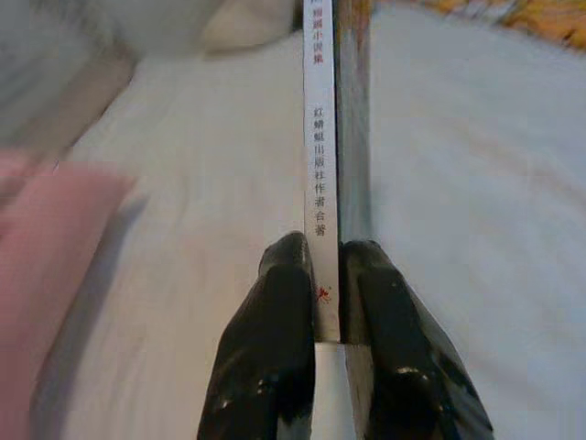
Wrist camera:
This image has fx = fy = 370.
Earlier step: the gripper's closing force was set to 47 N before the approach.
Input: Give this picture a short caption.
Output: Gripper holding a thin book above a bed
Input: Is point [565, 118] more in the foreground than the thin book near [334, 137]? True or false?
Output: False
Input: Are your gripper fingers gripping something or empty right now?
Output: They are closed around the end of a thin book.
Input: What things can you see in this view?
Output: Book, black gripper fingers, white bedding, pink cloth or cushion
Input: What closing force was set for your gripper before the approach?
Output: The closing force was set to 47 N.
